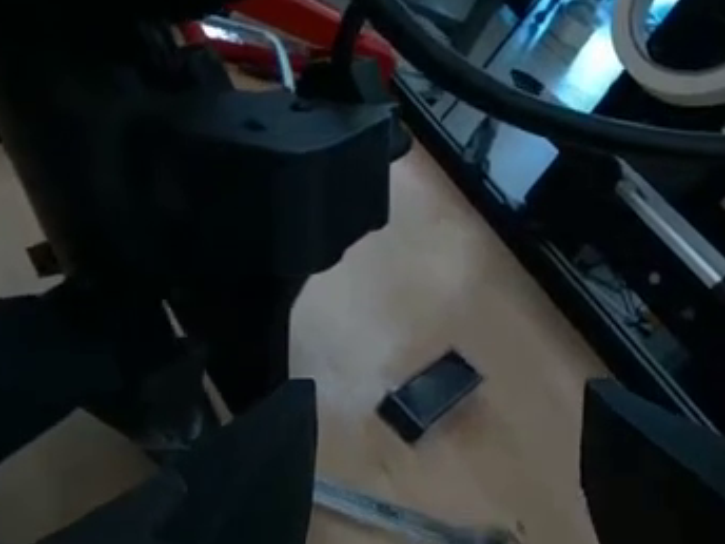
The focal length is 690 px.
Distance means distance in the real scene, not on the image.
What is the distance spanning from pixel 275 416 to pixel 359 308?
10.69 inches

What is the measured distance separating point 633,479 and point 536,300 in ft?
1.277

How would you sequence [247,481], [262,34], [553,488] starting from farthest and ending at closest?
1. [262,34]
2. [553,488]
3. [247,481]

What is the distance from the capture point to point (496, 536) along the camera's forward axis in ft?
0.926

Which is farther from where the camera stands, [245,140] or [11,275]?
[11,275]

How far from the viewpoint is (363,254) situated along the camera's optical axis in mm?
403

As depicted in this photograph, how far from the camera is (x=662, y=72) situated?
35.2 cm

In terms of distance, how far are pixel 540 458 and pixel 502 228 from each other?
0.214m

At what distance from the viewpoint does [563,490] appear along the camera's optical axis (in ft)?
1.066

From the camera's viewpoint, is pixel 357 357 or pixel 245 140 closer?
pixel 245 140

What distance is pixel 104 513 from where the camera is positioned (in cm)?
6.4

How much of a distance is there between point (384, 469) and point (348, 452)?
0.055 feet

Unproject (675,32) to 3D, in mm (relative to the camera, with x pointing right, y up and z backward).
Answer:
(167, 127, -360)

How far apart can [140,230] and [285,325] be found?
6.8cm

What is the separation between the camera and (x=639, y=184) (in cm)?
38.7

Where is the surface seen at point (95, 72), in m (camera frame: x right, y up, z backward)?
(-0.065, 0.049, -0.169)

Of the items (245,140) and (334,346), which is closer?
(245,140)

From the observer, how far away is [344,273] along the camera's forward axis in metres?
0.379

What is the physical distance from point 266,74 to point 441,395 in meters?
0.303

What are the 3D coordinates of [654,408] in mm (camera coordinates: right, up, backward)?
(39, -18, -90)

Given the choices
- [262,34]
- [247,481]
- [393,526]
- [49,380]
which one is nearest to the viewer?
[247,481]

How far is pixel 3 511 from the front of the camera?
0.201 metres

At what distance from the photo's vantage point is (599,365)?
0.436 meters
